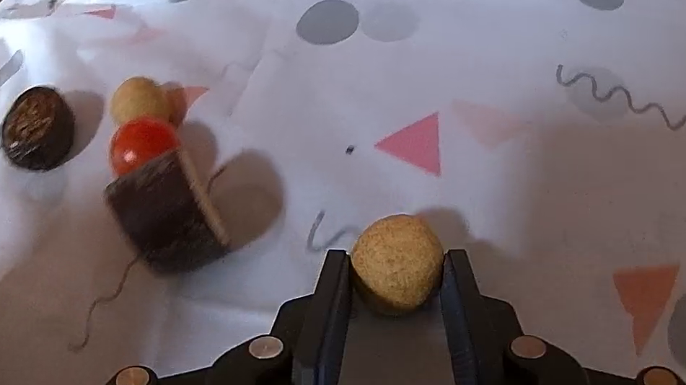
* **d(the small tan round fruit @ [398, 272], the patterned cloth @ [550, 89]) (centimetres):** 11
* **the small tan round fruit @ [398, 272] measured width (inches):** 1
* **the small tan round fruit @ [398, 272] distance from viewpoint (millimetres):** 109
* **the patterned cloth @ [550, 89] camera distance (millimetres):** 175
